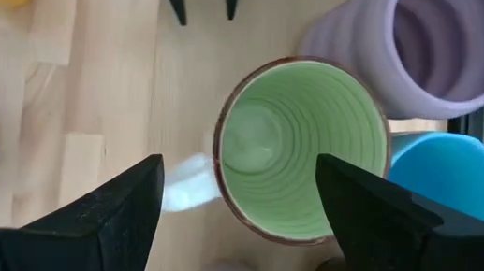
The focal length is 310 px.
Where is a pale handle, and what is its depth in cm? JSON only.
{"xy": [191, 190], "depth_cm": 23.6}
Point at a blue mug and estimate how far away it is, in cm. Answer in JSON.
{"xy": [447, 167], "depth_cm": 18.9}
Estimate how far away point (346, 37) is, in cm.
17.7
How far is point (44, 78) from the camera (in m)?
0.357
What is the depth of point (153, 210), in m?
0.092
